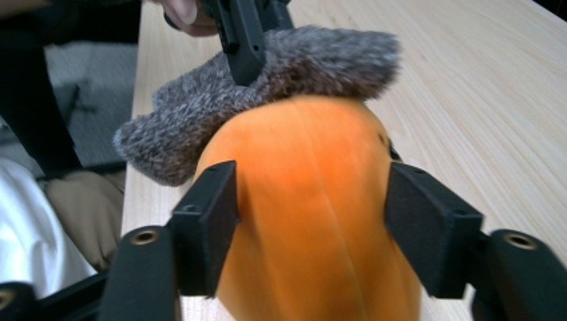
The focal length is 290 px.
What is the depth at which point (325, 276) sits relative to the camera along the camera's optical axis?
0.286 feet

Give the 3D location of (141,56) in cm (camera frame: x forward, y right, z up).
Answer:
(34.7, -17.1, 12.5)

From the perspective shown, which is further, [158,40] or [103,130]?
[103,130]

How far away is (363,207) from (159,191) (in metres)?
0.194

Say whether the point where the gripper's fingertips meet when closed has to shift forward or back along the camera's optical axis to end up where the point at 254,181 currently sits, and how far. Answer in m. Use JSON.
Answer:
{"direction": "back", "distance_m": 0.019}

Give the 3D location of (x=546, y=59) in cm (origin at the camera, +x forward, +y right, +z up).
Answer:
(36.8, 33.4, 12.8)

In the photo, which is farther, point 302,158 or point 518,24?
point 518,24

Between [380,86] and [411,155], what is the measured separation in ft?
0.551

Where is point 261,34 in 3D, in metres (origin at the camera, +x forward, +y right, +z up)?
(0.129, -0.010, 0.056)

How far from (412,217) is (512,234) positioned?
0.022m

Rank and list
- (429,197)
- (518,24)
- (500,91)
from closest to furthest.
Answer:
(429,197)
(500,91)
(518,24)

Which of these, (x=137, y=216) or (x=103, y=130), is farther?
(x=103, y=130)

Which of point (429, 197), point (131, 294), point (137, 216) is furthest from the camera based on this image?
point (137, 216)

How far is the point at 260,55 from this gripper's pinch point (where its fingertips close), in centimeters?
5.6

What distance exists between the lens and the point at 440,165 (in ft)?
0.861

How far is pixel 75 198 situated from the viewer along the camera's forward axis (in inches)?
12.10

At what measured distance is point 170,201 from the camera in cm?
23.3

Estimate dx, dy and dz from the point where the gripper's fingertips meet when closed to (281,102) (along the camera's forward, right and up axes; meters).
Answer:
(0.013, -0.010, 0.032)

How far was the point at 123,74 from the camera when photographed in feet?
4.439

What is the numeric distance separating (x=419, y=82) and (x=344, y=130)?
284mm

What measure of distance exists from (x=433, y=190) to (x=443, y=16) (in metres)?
0.459

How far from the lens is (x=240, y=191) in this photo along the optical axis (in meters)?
0.096

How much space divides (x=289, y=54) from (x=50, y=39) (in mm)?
317

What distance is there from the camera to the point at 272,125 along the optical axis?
9.8cm

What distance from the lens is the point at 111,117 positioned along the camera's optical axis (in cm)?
119.2

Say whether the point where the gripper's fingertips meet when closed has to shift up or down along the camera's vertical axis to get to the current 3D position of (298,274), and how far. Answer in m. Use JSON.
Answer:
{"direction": "down", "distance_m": 0.028}

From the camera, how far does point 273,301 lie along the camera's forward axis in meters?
0.090
